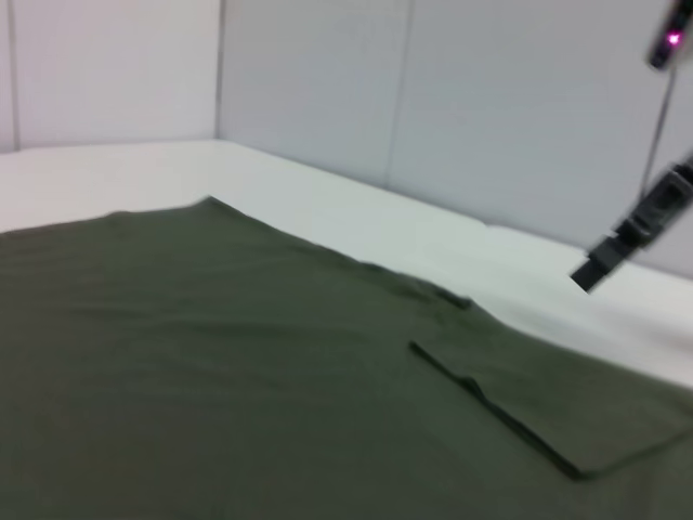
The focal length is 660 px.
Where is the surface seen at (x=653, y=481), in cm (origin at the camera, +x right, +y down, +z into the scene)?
(19.3, 13.3, 40.8)

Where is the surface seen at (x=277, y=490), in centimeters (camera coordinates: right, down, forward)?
(-3.3, 12.1, 35.5)

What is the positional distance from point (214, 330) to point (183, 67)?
75.5 cm

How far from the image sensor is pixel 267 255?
0.697 meters

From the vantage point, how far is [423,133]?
3.320 ft

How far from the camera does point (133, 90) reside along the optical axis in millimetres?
1080

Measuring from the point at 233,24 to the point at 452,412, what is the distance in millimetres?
919

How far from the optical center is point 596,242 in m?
0.891

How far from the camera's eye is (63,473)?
34.4cm

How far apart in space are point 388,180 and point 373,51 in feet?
0.658

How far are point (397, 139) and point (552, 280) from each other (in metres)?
0.388

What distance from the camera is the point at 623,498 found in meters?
0.388

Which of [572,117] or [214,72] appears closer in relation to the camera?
[572,117]

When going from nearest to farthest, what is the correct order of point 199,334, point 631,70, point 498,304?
1. point 199,334
2. point 498,304
3. point 631,70

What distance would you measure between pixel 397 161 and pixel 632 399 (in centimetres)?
62.8

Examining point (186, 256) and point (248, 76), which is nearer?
point (186, 256)

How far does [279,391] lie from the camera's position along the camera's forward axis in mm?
448

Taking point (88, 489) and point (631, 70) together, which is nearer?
point (88, 489)

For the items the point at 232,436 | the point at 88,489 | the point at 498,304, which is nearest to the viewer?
the point at 88,489

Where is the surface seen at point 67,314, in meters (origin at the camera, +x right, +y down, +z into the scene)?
(-0.209, 0.038, 0.512)

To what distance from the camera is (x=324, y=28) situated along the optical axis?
1.066 meters

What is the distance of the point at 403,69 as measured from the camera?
1.006m

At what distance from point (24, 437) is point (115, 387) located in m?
0.068
